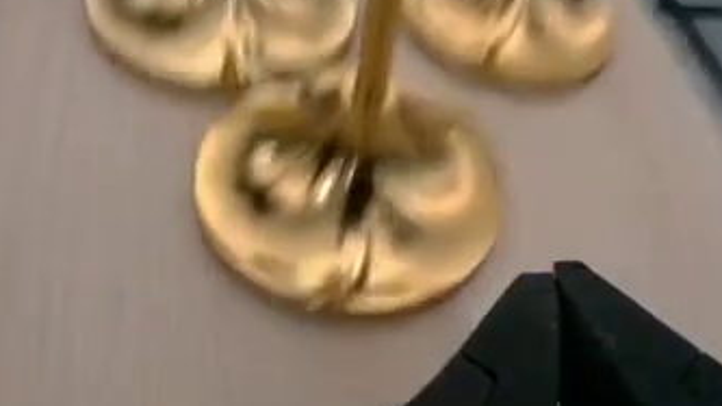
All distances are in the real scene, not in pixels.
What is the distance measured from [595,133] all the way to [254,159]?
0.278ft

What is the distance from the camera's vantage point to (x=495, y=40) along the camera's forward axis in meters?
0.180

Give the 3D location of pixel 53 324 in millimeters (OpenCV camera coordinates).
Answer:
(-52, 21, 132)

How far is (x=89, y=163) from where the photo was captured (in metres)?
0.154

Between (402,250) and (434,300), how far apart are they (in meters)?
0.012

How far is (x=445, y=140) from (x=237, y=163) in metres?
0.043

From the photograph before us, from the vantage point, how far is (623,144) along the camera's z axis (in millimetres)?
170

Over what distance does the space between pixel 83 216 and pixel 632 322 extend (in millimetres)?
109

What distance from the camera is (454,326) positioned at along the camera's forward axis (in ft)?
0.443

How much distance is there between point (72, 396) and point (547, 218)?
9.6 cm

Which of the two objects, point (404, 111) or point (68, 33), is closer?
point (404, 111)

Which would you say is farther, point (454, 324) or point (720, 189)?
point (720, 189)

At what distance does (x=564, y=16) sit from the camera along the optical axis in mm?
182

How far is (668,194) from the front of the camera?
0.527 ft

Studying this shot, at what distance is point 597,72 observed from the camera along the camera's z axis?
0.593 feet

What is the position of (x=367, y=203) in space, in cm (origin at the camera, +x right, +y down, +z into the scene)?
(0.2, 0.0, 13.8)

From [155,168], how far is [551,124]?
0.304 feet

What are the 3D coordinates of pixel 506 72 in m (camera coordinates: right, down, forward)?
(0.038, -0.034, 0.178)

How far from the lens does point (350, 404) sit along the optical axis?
12.5 cm

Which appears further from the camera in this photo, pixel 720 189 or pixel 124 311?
pixel 720 189

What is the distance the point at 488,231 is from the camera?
13.9 centimetres
